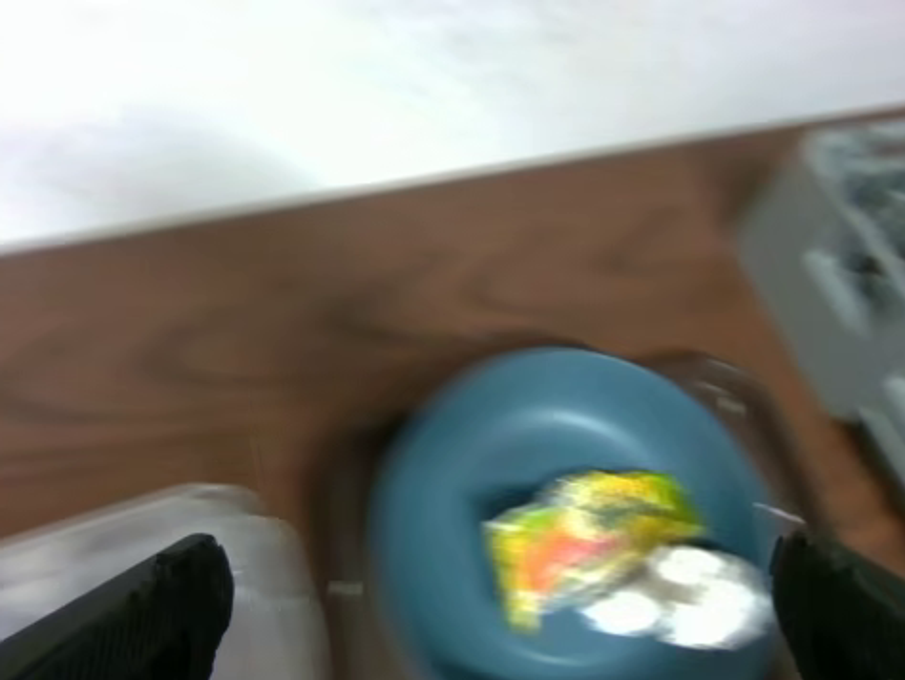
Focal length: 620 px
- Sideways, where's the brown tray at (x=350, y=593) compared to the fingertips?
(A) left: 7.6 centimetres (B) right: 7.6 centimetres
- (A) left: 7.6 centimetres
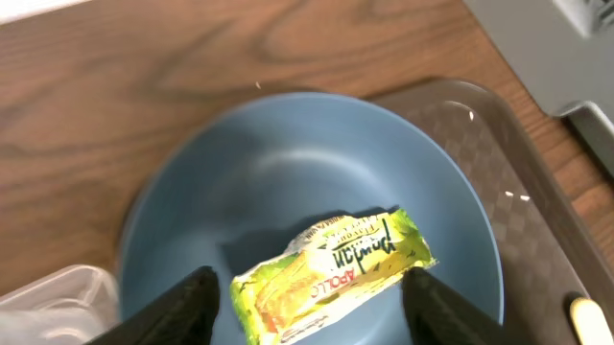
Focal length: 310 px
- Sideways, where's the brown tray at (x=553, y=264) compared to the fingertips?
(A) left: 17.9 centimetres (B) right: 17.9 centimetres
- (B) right: 17.9 centimetres
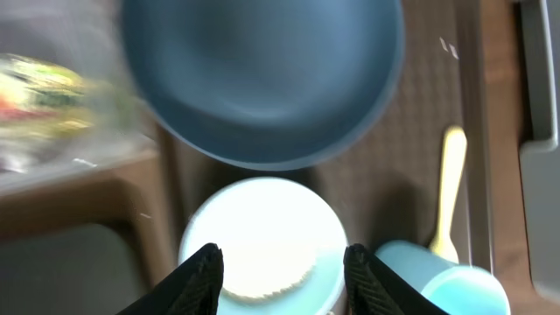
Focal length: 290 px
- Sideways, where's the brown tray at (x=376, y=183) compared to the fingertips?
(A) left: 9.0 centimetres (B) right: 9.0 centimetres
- (B) right: 9.0 centimetres
